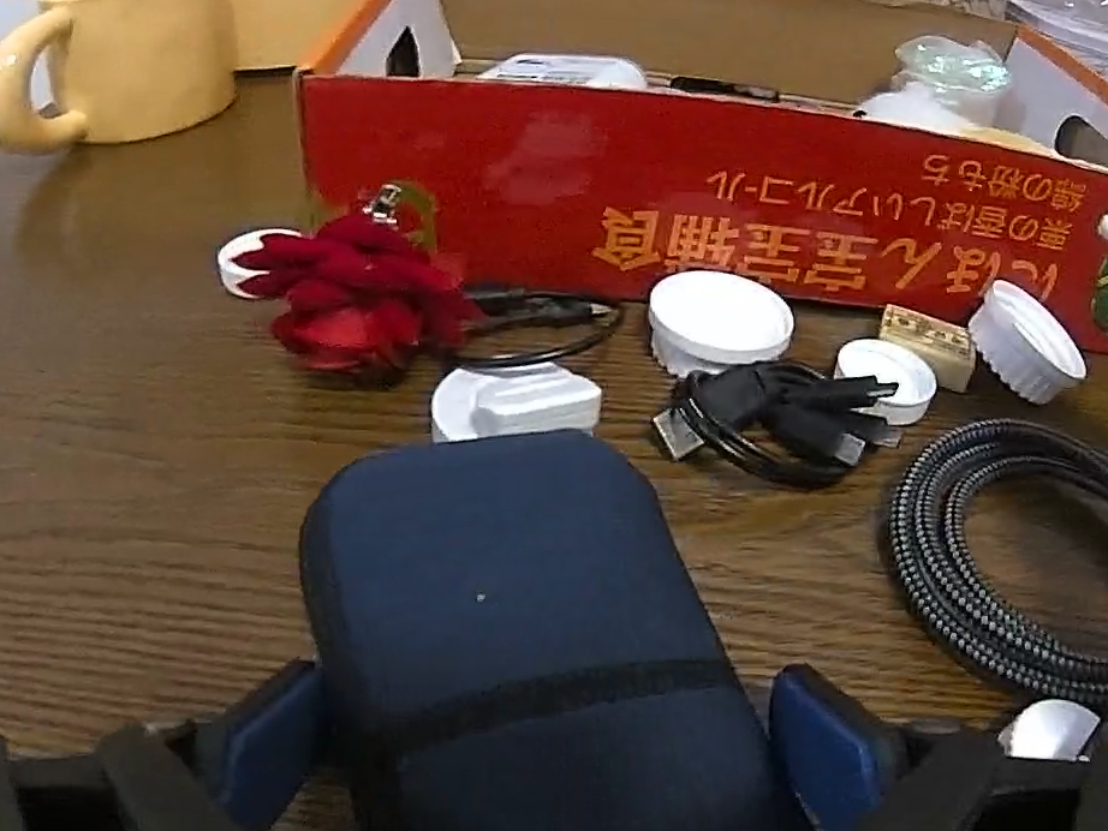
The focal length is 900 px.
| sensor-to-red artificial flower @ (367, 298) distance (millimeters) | 215 |
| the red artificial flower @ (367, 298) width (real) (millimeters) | 45 |
